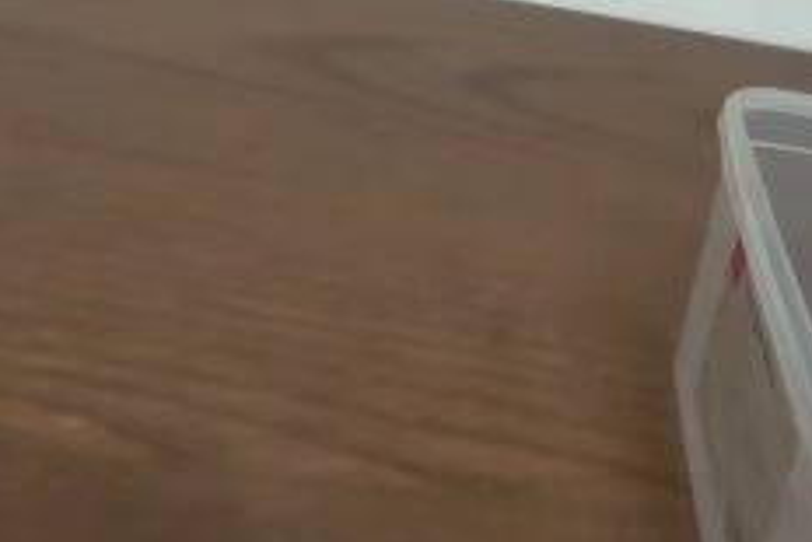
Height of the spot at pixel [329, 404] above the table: 0mm.
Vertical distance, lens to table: 239mm.
